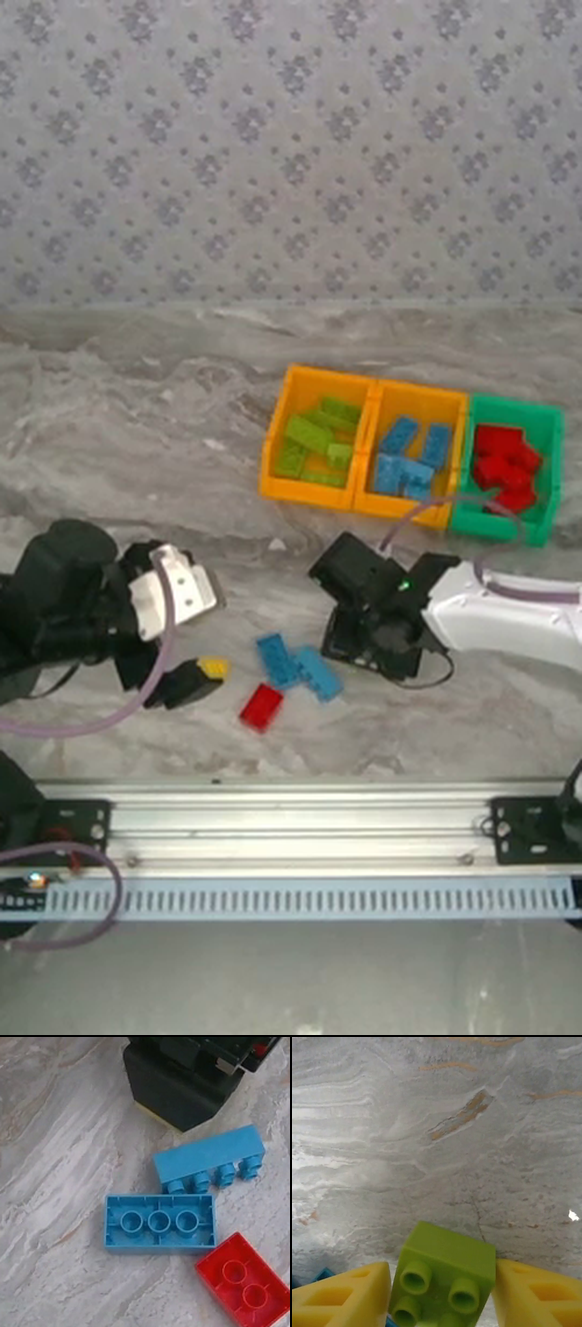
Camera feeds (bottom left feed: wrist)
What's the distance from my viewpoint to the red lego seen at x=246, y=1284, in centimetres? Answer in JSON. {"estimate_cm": 24.7}
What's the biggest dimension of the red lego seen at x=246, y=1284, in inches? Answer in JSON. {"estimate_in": 1.9}
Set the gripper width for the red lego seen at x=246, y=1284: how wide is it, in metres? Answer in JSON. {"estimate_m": 0.033}
